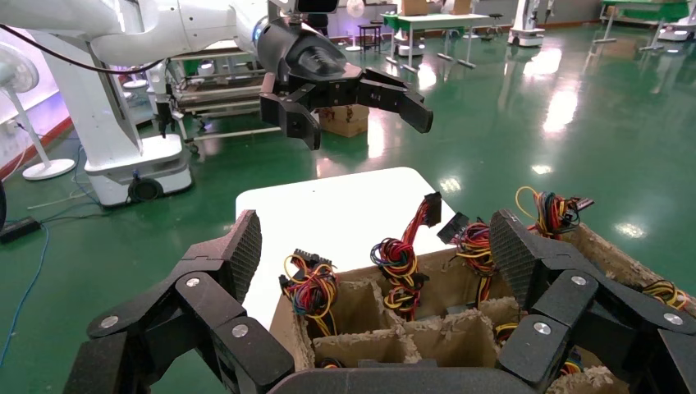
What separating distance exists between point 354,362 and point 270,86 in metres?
0.278

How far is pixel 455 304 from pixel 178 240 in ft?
5.610

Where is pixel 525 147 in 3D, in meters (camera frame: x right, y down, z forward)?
(1.331, -0.408, 2.705)

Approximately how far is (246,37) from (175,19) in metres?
0.101

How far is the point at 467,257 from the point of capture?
41.9cm

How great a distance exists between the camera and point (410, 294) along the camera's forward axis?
0.396 m

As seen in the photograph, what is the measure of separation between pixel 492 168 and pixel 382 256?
7.466 ft

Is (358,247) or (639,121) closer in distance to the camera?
(358,247)

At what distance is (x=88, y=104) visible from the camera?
5.747ft

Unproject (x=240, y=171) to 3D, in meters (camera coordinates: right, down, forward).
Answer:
(-0.756, -0.207, 2.476)

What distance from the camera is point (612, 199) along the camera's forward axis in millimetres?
2127

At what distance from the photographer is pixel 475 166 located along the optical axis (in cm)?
248.2

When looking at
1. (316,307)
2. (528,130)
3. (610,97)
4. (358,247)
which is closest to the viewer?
(316,307)

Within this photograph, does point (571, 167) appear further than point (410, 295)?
Yes

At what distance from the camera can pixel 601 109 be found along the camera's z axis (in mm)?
3322

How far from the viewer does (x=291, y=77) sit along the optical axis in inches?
12.96

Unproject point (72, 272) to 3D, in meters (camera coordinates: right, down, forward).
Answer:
(-1.299, 0.333, 1.658)

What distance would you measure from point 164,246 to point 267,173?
2.805 ft

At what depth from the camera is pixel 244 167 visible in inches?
99.33

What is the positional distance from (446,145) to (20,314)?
8.582 feet

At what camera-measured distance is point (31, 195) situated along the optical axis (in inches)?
88.04

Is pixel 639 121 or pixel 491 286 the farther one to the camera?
pixel 639 121

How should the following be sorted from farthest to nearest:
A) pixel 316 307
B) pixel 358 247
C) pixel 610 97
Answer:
pixel 610 97 → pixel 358 247 → pixel 316 307
